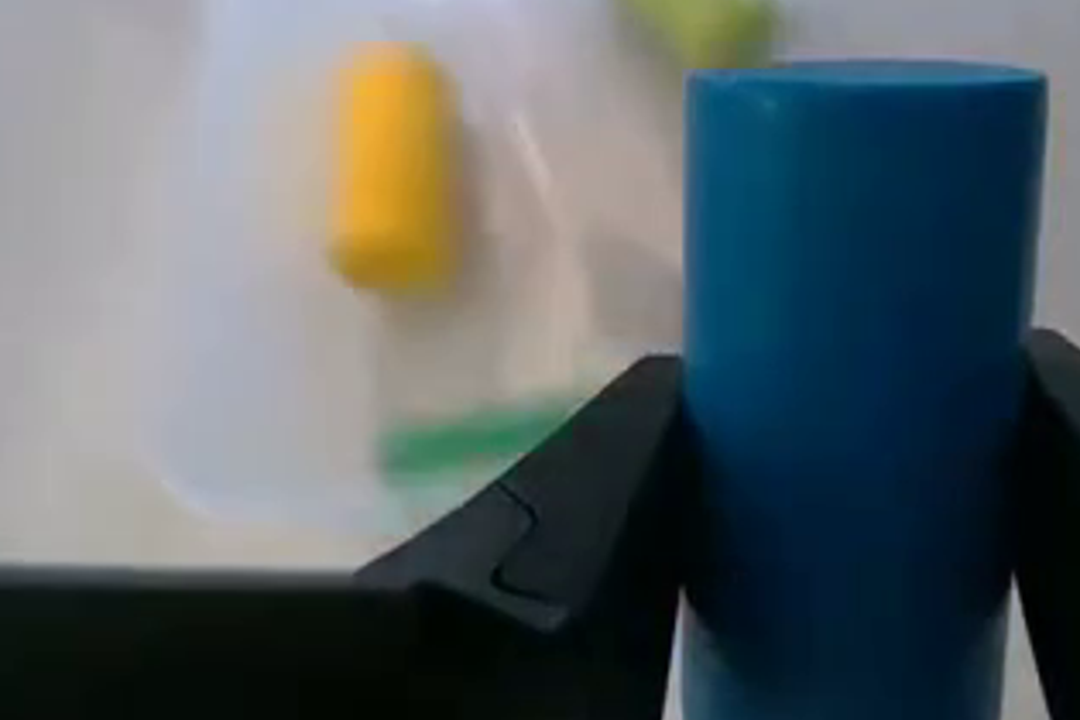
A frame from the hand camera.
What width must the gripper clear to close on the yellow block at (389, 245), in centimeters? Leave out the unit. 3.0
wondering how long the yellow block at (389, 245) is
In centimeters, please. Leave out the unit. 6.6
Could you estimate how far the yellow block at (389, 245) is from the camera, in centimeters? Leave out the unit. 27.1
